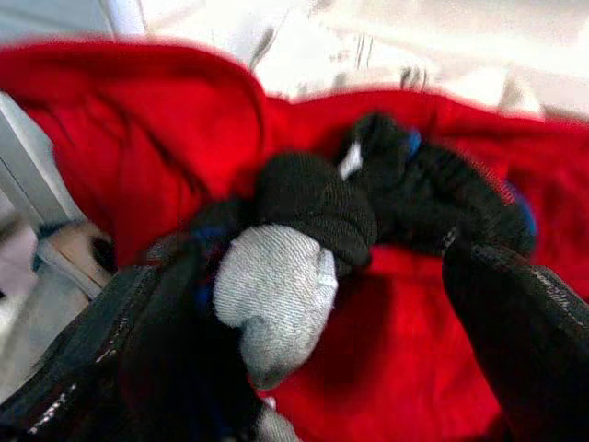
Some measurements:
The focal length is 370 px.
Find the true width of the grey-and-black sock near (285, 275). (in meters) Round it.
Roughly 0.03 meters.
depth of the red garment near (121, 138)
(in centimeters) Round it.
Approximately 14 centimeters.
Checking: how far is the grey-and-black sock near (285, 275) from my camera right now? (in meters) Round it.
About 0.08 meters.
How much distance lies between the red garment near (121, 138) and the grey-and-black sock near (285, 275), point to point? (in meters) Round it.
~0.09 meters
